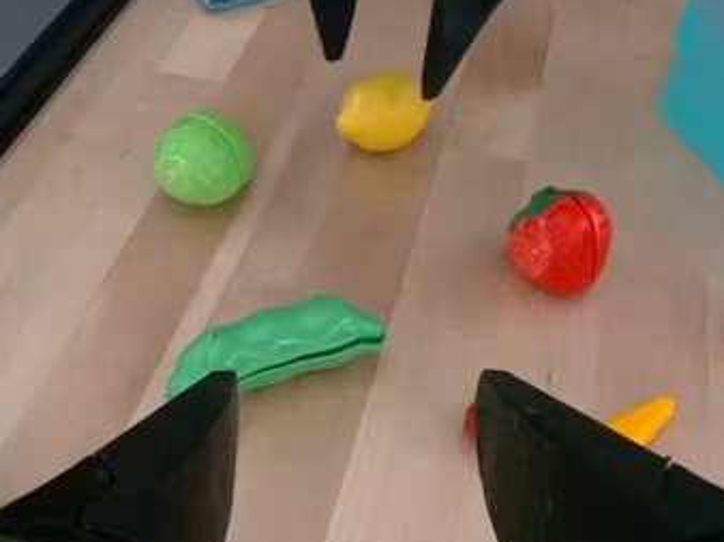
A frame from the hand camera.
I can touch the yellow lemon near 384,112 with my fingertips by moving 34 millimeters right, 14 millimeters up and 277 millimeters forward.
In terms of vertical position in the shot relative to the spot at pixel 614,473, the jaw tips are further up.
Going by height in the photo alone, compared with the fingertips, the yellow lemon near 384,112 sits higher.
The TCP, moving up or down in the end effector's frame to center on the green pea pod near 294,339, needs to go 67 millimeters down.
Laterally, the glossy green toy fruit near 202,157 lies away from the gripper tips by 59 millimeters left.
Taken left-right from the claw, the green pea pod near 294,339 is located 12 millimeters left.
